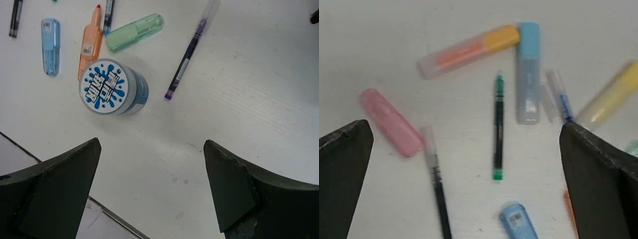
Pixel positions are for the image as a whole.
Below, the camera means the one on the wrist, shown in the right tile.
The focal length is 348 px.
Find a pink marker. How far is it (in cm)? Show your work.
Position in the image: (391, 123)
Edge pixels: (363, 91), (417, 152)
Span in the image = √((417 - 363)² + (152 - 91)²) = 81 px
Actual span ≈ 8.6 cm
Depth = focal length × actual span / span in the image = 348 × 8.6 / 81 = 36.9 cm
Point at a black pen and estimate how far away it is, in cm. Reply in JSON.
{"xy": [438, 195], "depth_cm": 35.6}
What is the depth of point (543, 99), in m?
0.405
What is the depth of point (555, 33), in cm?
42.6
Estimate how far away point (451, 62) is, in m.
0.385
